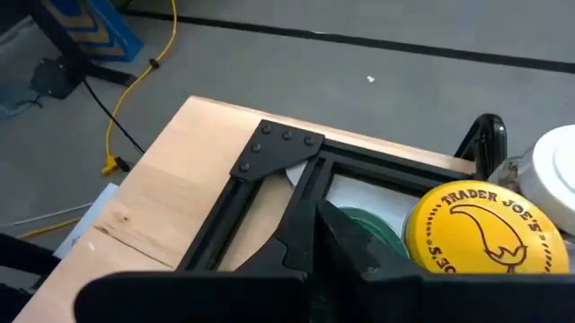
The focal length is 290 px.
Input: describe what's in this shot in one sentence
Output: A wooden surface with a black frame bolted together by a corner plate, a round yellow Trader Joe's lid and a white-lidded container at the right, and a gray floor with cables behind.
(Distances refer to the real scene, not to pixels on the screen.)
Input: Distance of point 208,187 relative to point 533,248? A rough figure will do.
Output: 9 inches.
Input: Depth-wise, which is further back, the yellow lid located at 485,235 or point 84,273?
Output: Point 84,273.
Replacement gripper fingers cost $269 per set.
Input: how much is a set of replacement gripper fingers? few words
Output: $269 per set
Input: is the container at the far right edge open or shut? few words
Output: Shut, lid on
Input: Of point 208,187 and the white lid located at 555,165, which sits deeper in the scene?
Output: Point 208,187.
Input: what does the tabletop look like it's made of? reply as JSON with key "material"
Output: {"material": "wood"}
